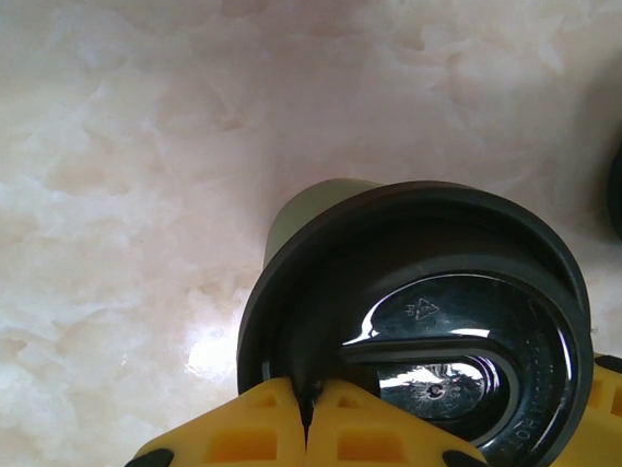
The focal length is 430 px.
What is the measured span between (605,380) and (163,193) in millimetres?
178

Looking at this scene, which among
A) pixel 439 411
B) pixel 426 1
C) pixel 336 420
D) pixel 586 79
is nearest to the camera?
pixel 336 420

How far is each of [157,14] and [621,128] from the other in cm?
22.2

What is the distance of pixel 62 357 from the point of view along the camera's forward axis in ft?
0.663

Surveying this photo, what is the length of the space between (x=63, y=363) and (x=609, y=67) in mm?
297

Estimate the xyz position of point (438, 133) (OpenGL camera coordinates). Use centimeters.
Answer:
(5.9, 4.6, -20.2)

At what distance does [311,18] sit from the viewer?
18.0 cm

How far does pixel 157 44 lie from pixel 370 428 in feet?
0.545

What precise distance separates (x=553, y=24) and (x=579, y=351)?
165 millimetres

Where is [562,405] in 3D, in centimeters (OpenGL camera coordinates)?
(5.9, -4.0, -10.0)

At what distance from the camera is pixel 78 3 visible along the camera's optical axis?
0.544 ft

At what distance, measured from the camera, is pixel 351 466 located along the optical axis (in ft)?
0.195

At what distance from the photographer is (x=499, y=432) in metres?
0.102

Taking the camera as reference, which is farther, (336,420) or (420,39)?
(420,39)

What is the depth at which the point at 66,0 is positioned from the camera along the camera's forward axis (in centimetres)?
16.5

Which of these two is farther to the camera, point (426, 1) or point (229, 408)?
point (426, 1)

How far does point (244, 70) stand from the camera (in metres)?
0.182

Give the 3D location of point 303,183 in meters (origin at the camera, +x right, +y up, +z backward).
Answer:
(-0.004, 0.023, -0.198)

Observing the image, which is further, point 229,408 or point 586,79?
point 586,79

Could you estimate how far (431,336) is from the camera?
0.090 meters

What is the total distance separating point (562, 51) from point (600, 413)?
0.159 metres

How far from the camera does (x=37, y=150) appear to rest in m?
0.177

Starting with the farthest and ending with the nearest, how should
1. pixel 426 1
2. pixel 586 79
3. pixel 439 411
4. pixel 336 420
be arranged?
pixel 586 79 → pixel 426 1 → pixel 439 411 → pixel 336 420
